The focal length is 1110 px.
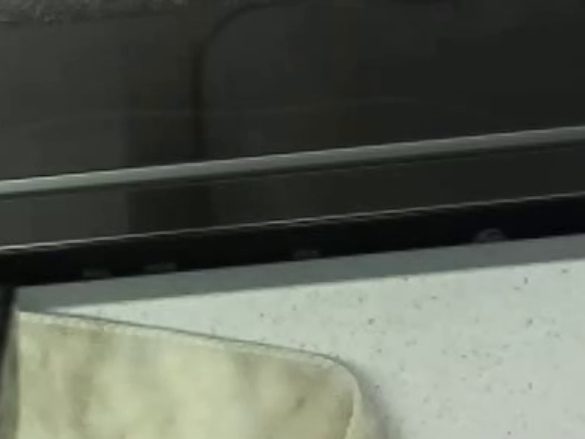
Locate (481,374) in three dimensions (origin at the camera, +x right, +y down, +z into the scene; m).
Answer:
(0.077, 0.065, 0.488)

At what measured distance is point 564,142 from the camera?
0.600 m

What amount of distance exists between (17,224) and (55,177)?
7.4 cm

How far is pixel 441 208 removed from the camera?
507 mm

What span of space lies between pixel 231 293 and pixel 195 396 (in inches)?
1.85

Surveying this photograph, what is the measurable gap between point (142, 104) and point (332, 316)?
0.333 m

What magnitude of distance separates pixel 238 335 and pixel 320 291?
3.8 centimetres

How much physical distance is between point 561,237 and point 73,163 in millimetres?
264

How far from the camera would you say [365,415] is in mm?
467

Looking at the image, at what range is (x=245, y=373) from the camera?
46.7cm

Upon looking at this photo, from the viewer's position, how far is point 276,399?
0.472 meters

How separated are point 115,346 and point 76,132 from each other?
0.870 feet

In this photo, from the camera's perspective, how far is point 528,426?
499 mm

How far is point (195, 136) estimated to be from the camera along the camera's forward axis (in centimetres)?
65.8

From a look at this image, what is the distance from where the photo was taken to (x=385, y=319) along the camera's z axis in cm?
47.4

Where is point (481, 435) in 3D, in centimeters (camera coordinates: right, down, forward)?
(7.8, 9.1, 49.7)

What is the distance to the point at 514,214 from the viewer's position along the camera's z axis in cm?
51.0

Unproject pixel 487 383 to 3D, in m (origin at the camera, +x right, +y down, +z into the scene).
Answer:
(0.080, 0.069, 0.490)
